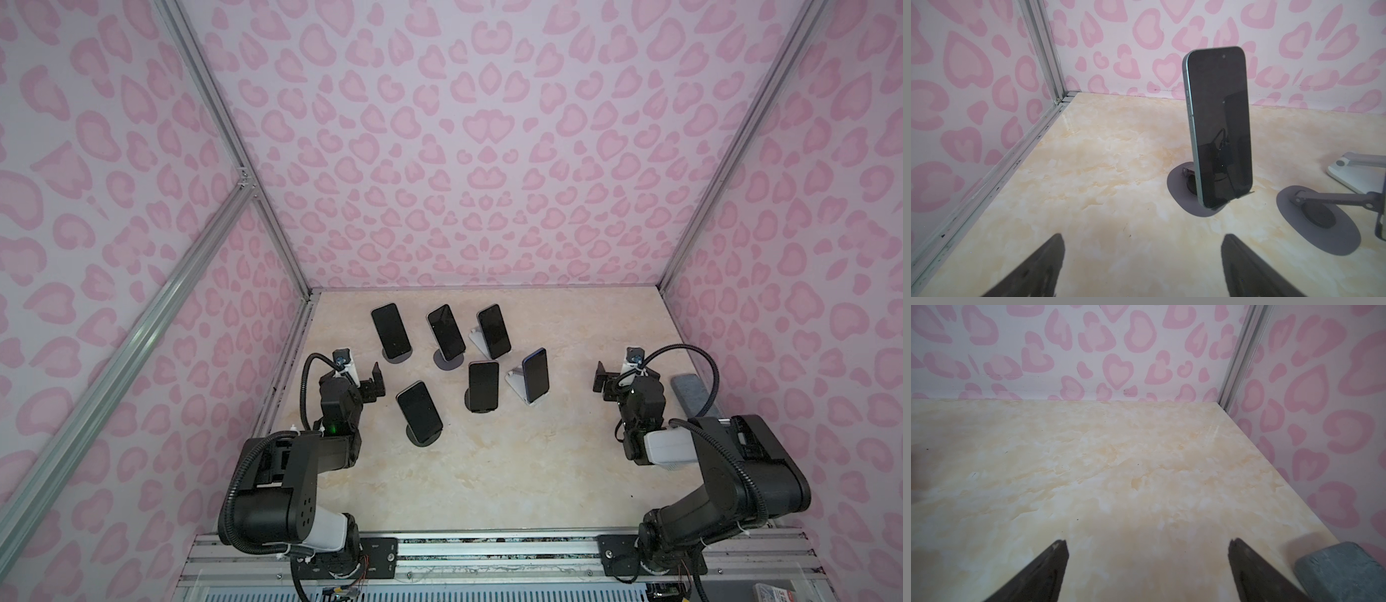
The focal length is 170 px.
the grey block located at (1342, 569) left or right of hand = Right.
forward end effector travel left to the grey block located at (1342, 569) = 1.2 inches.
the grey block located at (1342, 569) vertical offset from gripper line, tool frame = Down by 2.6 inches.
